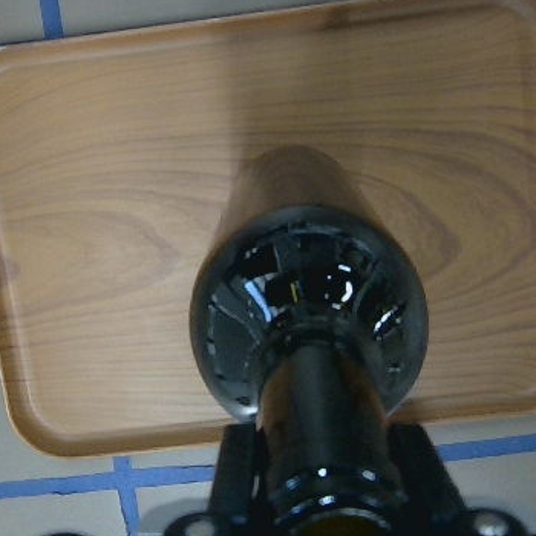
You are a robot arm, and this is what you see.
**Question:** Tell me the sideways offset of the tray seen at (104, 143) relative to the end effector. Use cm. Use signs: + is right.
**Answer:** -9.8

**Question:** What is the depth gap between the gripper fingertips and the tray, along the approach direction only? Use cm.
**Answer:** 22.0

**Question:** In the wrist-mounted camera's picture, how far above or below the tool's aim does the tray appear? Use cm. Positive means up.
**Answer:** 7.2

